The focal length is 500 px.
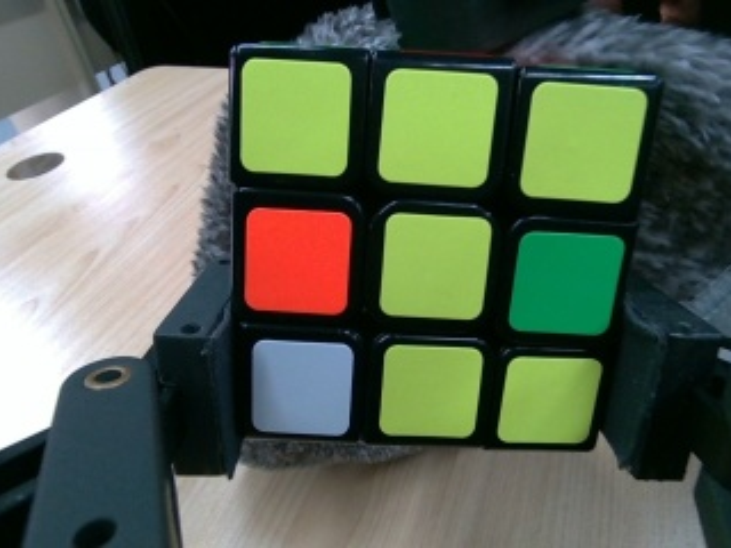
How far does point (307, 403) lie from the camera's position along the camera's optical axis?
3.43 inches

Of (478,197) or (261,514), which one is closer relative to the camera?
(478,197)

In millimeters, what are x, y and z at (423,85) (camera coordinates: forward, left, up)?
(74, -9, 28)

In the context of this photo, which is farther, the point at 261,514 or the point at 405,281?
the point at 261,514

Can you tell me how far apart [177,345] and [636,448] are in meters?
0.074

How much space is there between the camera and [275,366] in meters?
0.085

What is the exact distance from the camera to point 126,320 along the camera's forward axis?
269mm

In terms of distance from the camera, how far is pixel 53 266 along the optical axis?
0.314 metres

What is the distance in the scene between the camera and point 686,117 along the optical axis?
0.384 ft

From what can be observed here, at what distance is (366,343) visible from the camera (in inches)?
3.35

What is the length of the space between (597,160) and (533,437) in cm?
4.8

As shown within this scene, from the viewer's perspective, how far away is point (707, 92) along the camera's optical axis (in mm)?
115

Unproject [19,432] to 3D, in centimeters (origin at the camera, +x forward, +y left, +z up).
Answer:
(21.9, 15.7, -7.2)

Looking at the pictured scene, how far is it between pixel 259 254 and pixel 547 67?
0.053 m

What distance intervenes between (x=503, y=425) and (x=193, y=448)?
0.053 m

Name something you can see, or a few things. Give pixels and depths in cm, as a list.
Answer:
- cube (435,254): 8.0 cm

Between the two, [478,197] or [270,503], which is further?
[270,503]

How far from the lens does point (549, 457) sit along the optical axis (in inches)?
7.50
